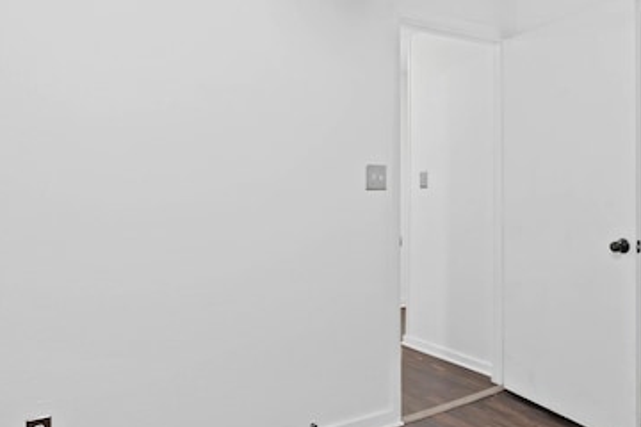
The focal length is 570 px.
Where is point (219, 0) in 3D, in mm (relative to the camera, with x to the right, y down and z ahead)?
(-433, -917, 2391)

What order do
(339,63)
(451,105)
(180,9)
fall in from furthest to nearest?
(451,105) → (339,63) → (180,9)

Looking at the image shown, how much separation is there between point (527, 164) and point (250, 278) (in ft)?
5.79

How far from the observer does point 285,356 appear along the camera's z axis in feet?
8.56

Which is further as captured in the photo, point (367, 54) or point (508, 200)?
point (508, 200)

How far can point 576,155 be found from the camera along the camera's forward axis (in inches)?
116

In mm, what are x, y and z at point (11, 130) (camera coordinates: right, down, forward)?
(-1105, -298, 1989)

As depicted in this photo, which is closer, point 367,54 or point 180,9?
point 180,9

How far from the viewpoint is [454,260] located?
3.96m

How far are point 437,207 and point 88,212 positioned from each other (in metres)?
2.61

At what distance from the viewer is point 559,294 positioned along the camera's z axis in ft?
9.99

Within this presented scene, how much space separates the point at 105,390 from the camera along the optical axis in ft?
7.18

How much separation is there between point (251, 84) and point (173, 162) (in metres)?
0.50

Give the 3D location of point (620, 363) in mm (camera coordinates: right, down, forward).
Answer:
(1409, 703, 2726)

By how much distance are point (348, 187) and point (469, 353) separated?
1.74m

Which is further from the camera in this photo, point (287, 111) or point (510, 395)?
point (510, 395)

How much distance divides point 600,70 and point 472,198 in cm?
123

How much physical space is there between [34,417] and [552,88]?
2864 millimetres

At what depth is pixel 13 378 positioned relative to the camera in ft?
6.63

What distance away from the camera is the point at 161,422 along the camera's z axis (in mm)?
2302

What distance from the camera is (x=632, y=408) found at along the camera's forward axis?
8.75ft

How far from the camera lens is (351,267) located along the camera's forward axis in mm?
2790

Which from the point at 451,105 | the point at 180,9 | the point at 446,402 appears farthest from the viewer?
the point at 451,105
